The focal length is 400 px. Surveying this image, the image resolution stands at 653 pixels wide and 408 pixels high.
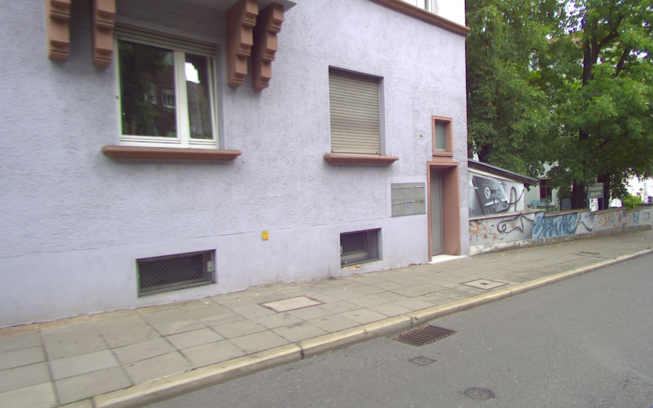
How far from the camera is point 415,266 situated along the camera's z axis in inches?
336

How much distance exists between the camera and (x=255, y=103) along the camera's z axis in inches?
262

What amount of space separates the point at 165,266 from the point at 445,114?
702 cm

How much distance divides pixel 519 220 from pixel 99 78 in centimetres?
1152

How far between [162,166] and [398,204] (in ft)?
16.1

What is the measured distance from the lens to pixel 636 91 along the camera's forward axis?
13.5 metres

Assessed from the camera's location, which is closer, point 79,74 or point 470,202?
point 79,74

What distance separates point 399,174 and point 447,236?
2.65m

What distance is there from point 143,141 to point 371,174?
428 centimetres

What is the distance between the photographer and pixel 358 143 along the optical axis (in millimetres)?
8205

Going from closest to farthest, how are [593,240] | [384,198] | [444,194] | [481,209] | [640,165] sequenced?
[384,198] < [444,194] < [481,209] < [593,240] < [640,165]

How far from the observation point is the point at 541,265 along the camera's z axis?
346 inches

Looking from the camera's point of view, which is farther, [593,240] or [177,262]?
[593,240]

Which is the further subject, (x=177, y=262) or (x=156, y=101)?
(x=156, y=101)

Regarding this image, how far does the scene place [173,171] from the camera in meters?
5.89

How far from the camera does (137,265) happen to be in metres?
5.67

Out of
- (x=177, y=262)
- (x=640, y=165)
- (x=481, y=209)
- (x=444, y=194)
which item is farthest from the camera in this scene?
(x=640, y=165)

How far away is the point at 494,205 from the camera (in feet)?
38.7

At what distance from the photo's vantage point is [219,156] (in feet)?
20.7

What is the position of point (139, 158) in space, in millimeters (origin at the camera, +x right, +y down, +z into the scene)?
(-2540, -590, 5621)

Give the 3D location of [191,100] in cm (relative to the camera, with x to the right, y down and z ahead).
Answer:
(-219, -163, 666)

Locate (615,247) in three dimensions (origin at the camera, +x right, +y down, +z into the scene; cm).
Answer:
(907, 130, 1235)

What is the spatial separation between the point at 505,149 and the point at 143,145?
13426 millimetres
